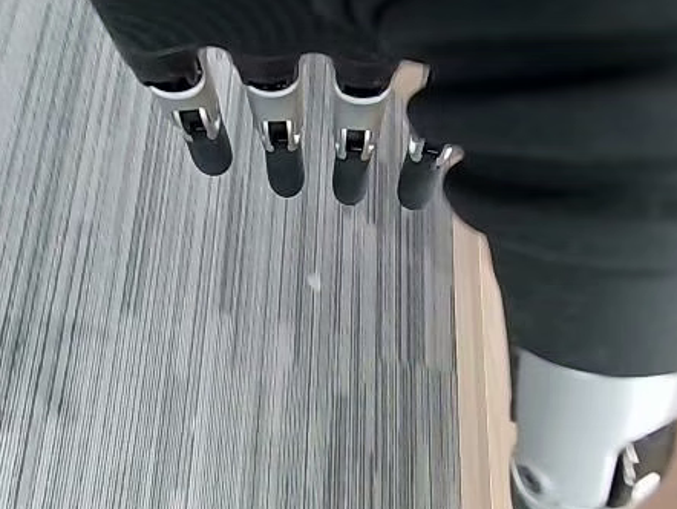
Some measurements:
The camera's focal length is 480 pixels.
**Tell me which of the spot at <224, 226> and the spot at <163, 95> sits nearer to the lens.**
the spot at <163, 95>

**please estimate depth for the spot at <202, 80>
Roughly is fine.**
130 millimetres

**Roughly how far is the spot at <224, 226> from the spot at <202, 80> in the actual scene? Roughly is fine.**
578 millimetres

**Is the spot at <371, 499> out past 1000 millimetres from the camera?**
no

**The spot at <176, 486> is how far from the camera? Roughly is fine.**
554 millimetres

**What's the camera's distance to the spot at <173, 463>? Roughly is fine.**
559 millimetres

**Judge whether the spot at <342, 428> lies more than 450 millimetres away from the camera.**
yes

